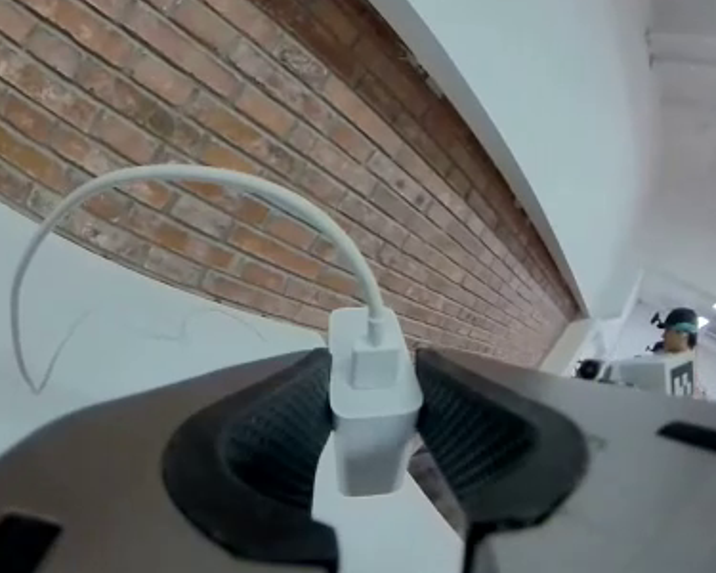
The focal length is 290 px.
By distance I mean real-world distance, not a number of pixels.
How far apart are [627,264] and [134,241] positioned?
349.3cm

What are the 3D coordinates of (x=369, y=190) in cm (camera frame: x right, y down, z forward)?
(2.6, -22.5, 65.1)

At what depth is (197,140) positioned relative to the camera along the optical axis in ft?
1.41

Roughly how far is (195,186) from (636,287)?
12.127 feet

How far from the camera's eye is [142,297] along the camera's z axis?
46.9 cm

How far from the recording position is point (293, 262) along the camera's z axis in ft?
2.17

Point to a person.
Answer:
(680,331)

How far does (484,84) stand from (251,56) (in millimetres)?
478

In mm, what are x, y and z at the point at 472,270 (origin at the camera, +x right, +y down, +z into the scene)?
(429, -49, 1047)

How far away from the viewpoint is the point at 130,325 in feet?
1.34

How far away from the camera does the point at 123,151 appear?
1.255 feet

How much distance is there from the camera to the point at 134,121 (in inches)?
14.34

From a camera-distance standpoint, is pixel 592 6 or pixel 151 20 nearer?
pixel 151 20

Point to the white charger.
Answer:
(375, 396)

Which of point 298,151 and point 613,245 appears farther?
point 613,245

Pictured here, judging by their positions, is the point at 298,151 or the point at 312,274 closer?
the point at 298,151

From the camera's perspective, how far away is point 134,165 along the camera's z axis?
1.325 ft

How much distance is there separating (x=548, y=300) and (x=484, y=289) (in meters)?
0.91

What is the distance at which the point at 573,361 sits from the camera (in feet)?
7.87
